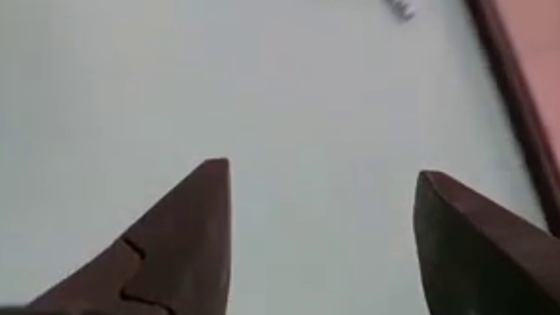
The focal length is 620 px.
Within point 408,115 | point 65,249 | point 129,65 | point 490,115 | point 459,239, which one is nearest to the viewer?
point 459,239

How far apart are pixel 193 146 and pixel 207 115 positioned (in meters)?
0.018

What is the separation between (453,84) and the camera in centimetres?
44.4

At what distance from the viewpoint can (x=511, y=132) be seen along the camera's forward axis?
1.529ft

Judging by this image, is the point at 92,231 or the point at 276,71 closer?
the point at 92,231

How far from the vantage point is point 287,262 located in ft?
1.057

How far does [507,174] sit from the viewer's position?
45.7 cm

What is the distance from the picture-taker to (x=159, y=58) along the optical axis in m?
0.302

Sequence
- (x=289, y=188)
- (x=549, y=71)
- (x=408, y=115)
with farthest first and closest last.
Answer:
(x=549, y=71), (x=408, y=115), (x=289, y=188)

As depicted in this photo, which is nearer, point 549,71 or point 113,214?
point 113,214

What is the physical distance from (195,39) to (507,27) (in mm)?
259

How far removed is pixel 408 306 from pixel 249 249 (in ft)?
0.371

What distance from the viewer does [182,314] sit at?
71 millimetres

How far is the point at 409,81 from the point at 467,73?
65mm

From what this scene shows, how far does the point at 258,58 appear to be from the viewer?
0.340m

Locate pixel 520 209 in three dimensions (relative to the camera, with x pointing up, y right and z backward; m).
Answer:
(-0.036, 0.173, -0.452)

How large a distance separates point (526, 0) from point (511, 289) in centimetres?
250.3

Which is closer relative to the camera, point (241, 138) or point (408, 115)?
point (241, 138)

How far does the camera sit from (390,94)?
0.400m

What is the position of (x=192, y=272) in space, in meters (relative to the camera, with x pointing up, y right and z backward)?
(-0.013, -0.010, -0.073)

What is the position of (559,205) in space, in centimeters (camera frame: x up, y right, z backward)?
(-3.4, 20.2, -45.6)

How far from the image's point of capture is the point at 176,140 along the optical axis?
298 millimetres
